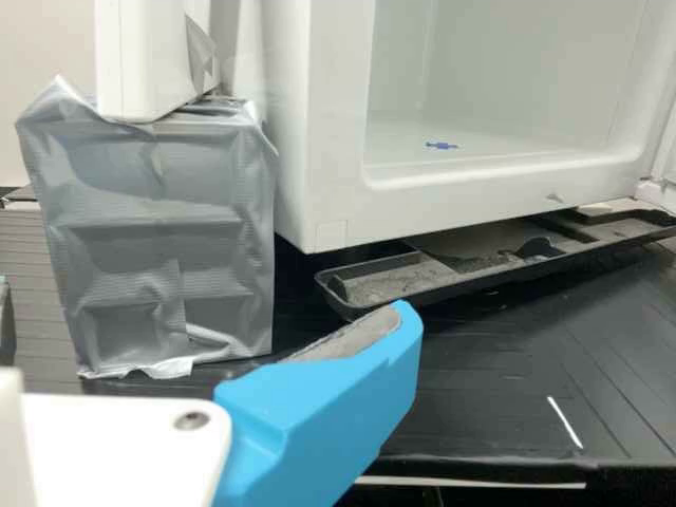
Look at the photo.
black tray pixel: (401,280)
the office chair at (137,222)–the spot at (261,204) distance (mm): Office chair not visible
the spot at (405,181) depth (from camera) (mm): 267
